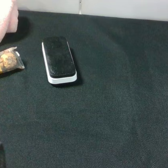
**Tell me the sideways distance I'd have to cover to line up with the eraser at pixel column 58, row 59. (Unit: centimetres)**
left: 6.7

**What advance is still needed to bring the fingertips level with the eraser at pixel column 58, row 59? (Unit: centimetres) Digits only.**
39.5

